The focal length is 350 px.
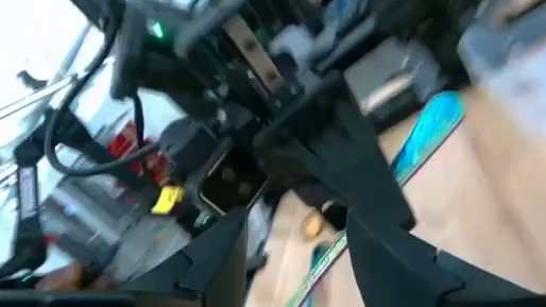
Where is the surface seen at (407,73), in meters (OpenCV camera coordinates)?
(0.246, -0.146, 0.634)

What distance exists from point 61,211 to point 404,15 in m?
3.847

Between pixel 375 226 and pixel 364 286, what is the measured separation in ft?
0.057

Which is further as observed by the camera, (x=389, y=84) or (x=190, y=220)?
(x=190, y=220)

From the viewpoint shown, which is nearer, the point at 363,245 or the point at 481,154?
the point at 363,245

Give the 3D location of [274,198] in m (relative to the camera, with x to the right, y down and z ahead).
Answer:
(0.003, 0.083, 0.636)

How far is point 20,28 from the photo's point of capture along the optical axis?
316.0 cm

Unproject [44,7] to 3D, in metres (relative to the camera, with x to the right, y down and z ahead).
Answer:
(-2.172, -1.380, 3.241)

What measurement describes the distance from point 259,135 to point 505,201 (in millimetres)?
232

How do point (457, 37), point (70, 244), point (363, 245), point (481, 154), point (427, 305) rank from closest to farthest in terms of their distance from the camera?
point (427, 305), point (363, 245), point (481, 154), point (457, 37), point (70, 244)

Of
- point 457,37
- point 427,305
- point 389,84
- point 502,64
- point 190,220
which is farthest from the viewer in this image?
point 190,220

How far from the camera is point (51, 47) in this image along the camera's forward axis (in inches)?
130.55

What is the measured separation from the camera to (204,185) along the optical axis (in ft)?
0.680

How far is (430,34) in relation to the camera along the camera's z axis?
1.496ft

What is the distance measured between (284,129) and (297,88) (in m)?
0.022

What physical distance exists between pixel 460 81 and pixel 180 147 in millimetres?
404

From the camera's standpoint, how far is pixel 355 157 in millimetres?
163

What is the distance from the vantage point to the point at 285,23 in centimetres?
16.9

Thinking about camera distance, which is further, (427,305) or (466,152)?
(466,152)

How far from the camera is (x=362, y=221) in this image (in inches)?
3.77

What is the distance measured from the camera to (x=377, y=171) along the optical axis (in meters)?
0.156

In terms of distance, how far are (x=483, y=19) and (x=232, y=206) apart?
41.3 centimetres

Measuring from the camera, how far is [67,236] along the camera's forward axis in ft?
11.190
